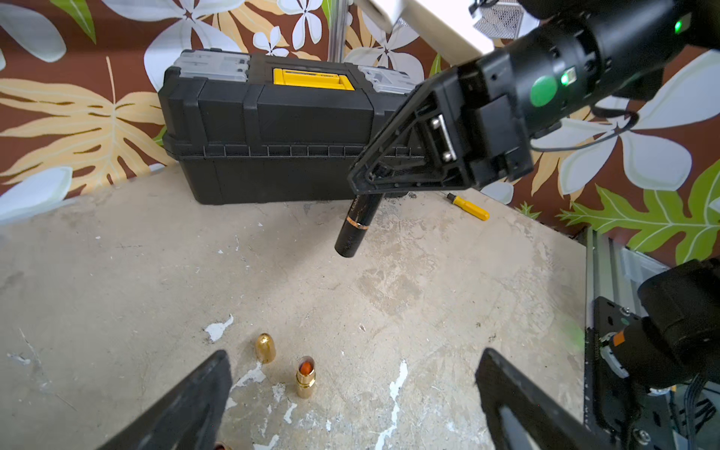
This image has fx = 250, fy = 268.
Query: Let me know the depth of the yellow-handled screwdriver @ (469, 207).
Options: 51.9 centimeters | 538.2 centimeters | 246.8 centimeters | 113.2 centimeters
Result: 51.9 centimeters
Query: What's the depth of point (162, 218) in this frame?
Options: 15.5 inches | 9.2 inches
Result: 15.5 inches
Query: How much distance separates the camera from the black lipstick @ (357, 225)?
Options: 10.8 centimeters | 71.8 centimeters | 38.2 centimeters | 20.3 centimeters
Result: 20.3 centimeters
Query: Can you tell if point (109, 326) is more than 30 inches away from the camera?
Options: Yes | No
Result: No
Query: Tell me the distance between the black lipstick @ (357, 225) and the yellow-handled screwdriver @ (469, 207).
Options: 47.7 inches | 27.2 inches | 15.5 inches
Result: 15.5 inches
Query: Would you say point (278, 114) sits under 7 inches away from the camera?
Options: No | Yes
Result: No
